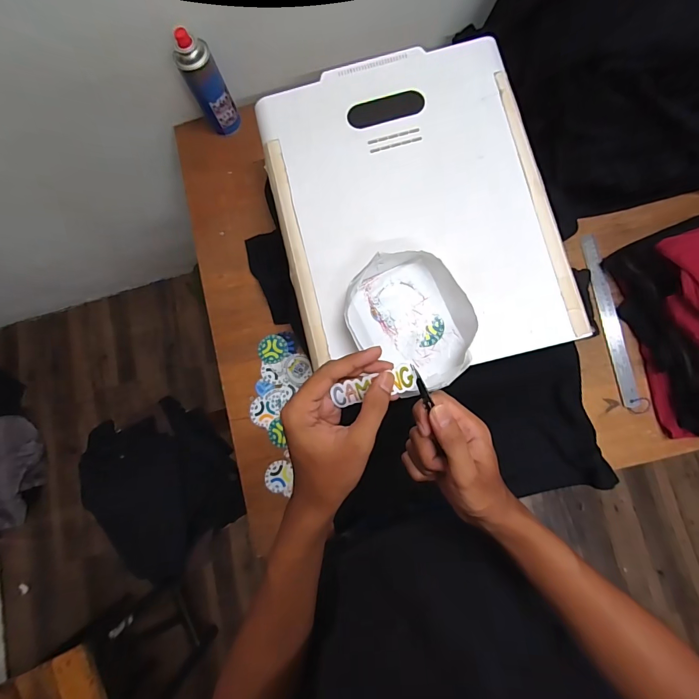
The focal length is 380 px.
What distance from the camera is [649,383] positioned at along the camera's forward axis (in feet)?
2.225

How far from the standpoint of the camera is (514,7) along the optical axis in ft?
2.025

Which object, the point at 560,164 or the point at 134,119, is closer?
the point at 560,164

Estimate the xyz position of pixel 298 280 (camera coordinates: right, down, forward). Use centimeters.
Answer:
(-8.0, -10.7, 58.9)

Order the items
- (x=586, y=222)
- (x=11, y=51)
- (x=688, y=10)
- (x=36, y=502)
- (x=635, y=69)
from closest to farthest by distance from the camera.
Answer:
(x=688, y=10), (x=635, y=69), (x=586, y=222), (x=11, y=51), (x=36, y=502)

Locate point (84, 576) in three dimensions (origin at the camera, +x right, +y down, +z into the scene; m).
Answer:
(-1.002, 0.857, 1.432)

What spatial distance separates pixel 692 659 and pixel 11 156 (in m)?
1.819

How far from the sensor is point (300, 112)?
61.5 cm

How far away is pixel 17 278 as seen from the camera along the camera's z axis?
141.7 centimetres

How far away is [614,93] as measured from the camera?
0.557m

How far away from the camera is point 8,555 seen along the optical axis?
1505 mm

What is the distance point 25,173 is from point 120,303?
56.0 centimetres

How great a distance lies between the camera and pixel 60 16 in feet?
3.702

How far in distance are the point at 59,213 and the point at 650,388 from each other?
1.840 meters

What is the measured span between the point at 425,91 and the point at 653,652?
2.403 feet

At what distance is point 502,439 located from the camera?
677 mm

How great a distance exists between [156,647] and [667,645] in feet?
5.640

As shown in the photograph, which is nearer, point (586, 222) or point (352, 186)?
point (352, 186)

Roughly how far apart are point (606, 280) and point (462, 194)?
35.3 cm

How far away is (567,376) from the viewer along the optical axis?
635 millimetres

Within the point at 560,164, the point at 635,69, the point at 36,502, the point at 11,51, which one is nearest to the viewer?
the point at 635,69

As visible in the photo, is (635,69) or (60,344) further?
(60,344)

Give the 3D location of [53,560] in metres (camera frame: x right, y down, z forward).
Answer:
(-1.179, 0.839, 1.509)
